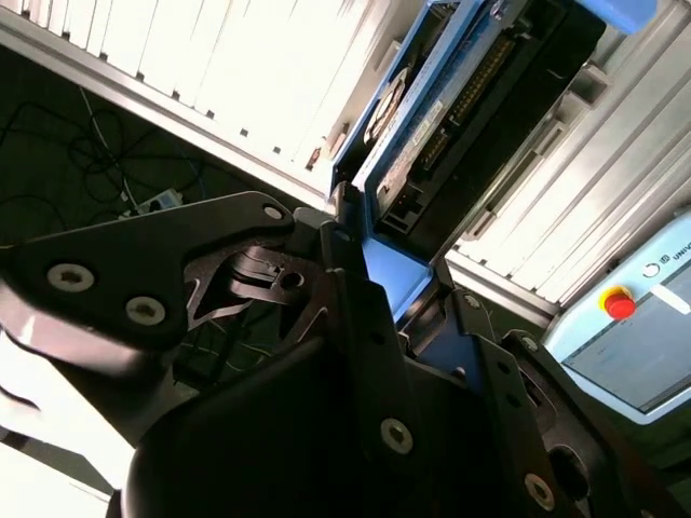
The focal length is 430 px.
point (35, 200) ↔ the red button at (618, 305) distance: 167.8cm.
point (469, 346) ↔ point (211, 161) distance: 136.4cm.
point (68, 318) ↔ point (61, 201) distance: 166.1cm.
